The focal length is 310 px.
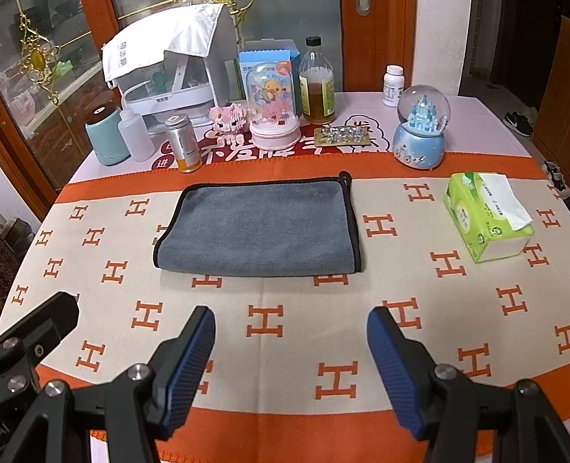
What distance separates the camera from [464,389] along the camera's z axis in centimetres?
6.7

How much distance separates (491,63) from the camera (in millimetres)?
2425

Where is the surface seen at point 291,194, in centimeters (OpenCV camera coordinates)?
(1.1, -6.2, 50.6)

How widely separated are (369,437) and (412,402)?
0.887 ft

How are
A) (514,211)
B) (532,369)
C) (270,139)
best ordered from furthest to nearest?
1. (270,139)
2. (514,211)
3. (532,369)

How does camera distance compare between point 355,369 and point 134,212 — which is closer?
point 355,369

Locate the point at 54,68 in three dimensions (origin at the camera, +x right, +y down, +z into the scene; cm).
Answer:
(-79.2, -55.7, 70.5)

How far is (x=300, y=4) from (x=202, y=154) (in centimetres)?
46.7

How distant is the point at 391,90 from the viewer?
2.177 ft

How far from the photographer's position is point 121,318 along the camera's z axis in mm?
396

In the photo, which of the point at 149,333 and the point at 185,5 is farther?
the point at 185,5

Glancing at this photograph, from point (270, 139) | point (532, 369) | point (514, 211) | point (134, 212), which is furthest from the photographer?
point (270, 139)

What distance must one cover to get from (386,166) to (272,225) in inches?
9.94

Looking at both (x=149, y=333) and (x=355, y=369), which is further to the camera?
(x=149, y=333)

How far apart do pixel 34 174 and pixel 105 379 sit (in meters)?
1.248

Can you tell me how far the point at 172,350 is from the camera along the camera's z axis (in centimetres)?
8.4

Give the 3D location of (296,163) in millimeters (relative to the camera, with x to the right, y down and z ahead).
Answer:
(21, -130, 575)

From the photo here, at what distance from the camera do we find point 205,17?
1.734 feet

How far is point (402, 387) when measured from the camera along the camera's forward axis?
0.261 feet

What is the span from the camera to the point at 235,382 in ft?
1.076

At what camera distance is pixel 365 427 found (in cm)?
27.7

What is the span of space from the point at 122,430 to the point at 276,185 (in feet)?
1.604

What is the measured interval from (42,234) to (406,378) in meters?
0.757
